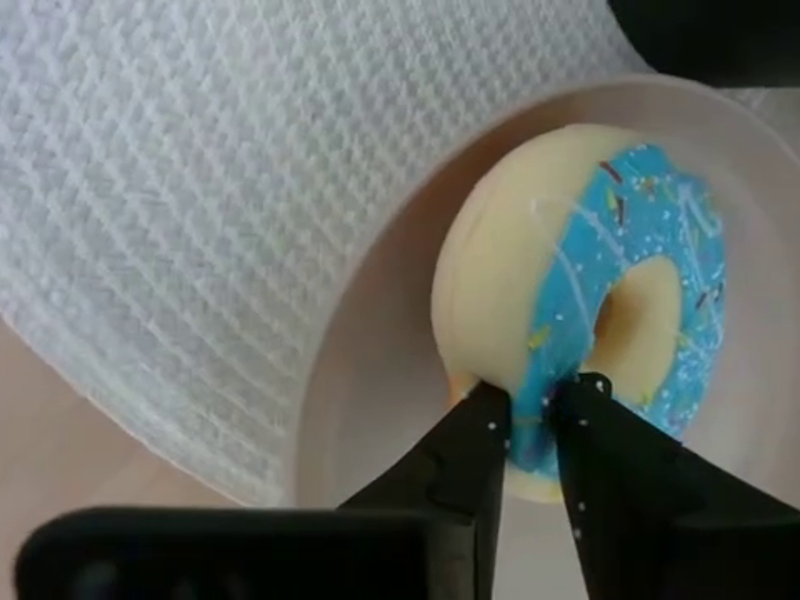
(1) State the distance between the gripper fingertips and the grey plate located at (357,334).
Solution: 3.5 centimetres
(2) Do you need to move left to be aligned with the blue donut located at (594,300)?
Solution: no
